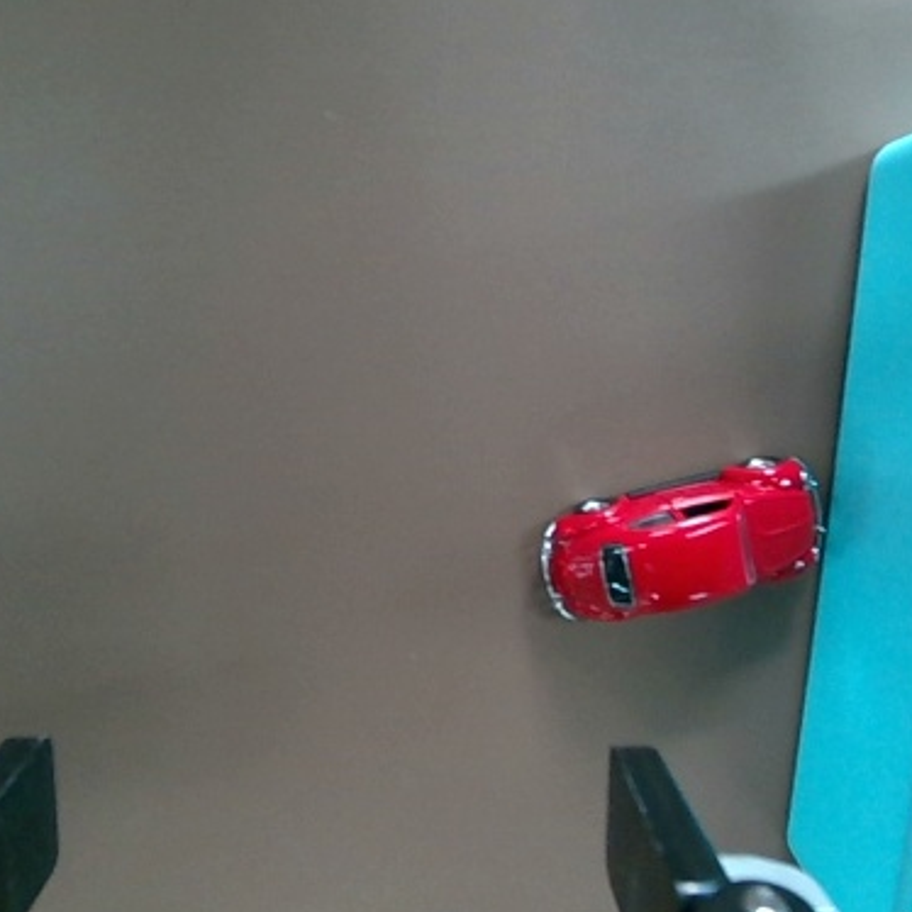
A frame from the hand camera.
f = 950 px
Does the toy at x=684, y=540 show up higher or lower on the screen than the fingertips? higher
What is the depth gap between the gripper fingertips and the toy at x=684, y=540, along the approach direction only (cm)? 13.8
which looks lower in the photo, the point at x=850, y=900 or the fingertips the point at x=850, y=900
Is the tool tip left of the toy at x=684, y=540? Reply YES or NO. YES
